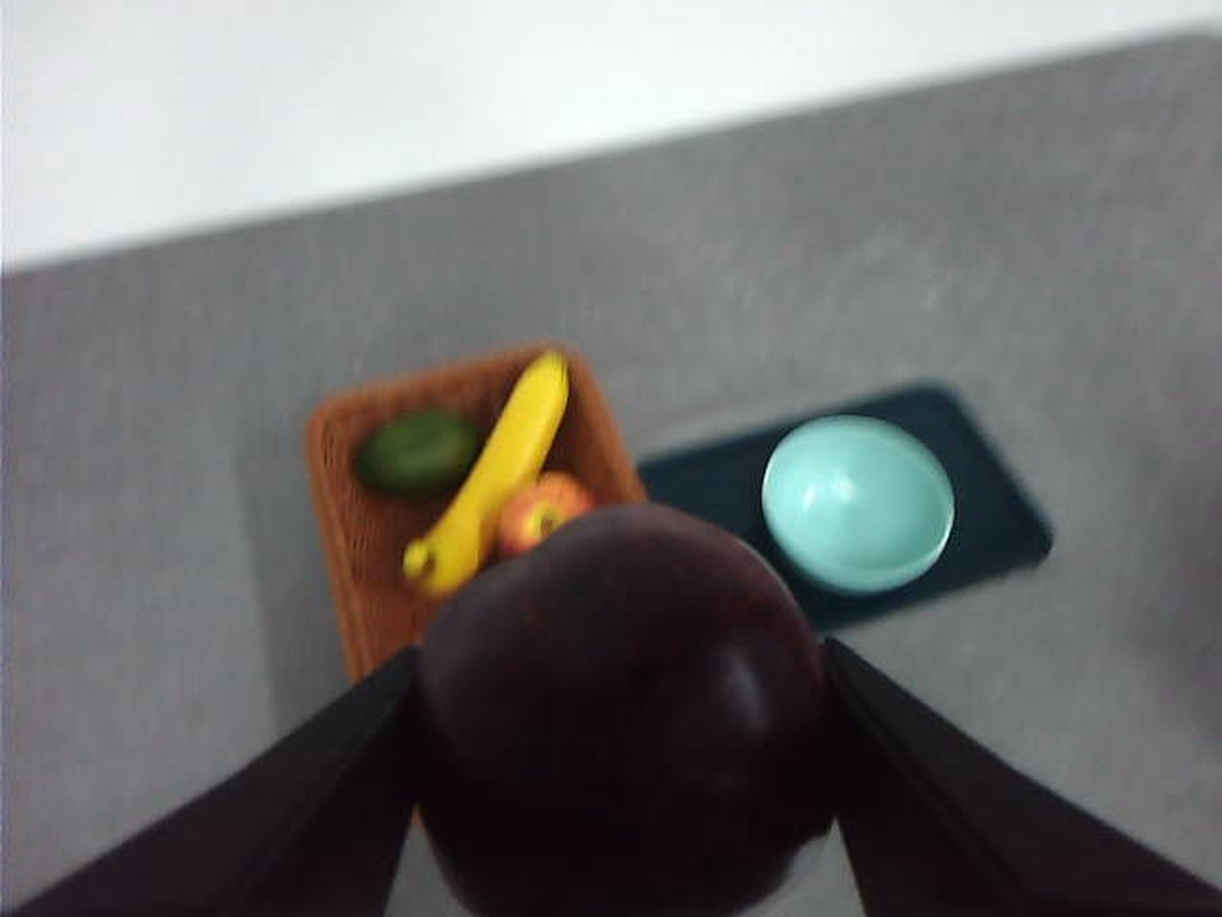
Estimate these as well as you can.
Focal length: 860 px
What width must the gripper clear to close on the green fruit at (417, 451)?
a) 0.053 metres
b) 0.034 metres
a
Tell me how far into the scene the green fruit at (417, 451) sits, measured from the camera.
a) 0.318 metres
b) 0.574 metres
b
So how long's the green fruit at (417, 451)?
a) 0.087 metres
b) 0.187 metres
a
please estimate depth for the wicker basket at (363, 553)
a) 1.070 metres
b) 4.011 metres
c) 0.553 metres
d) 2.072 metres
c
From the camera, how far is the plum at (619, 709)?
a) 0.044 metres
b) 0.091 metres
b
